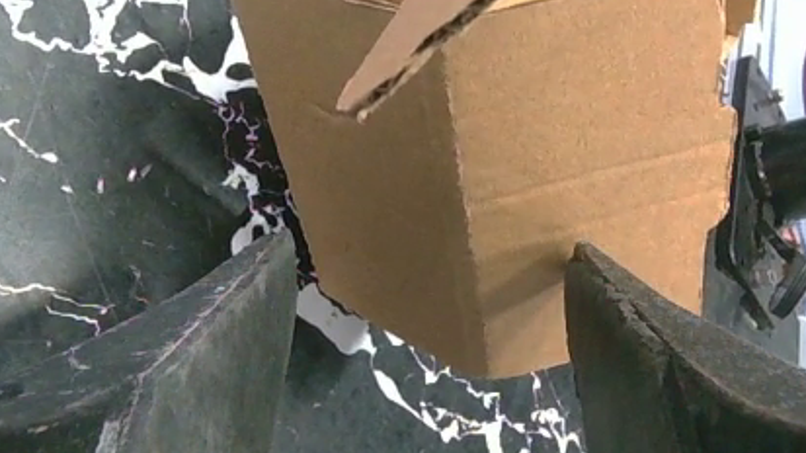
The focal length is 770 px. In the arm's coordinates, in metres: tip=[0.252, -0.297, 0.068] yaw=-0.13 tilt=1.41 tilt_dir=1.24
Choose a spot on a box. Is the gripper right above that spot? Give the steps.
Box: pixel (434, 231)
Where the gripper would land: (425, 260)
Gap right in the picture ~ -0.007 m
Gap up in the picture ~ 0.002 m
Picture right, in the arm's axes = (cos(yaw), sin(yaw)) = (cos(-0.13), sin(-0.13)) = (0.992, -0.130)
Picture up, in the arm's axes = (-sin(yaw), cos(yaw)) = (0.130, 0.992)
Move = gap right * picture right + gap up * picture up = -0.007 * (0.992, -0.130) + 0.002 * (0.130, 0.992) = (-0.007, 0.003) m
Goal = tip + move = (0.252, -0.297) + (-0.007, 0.003) = (0.245, -0.294) m
Length of the move = sqrt((-0.007)**2 + 0.003**2) = 0.008 m
Lined up (within 0.02 m)? 0.008 < 0.02, so yes
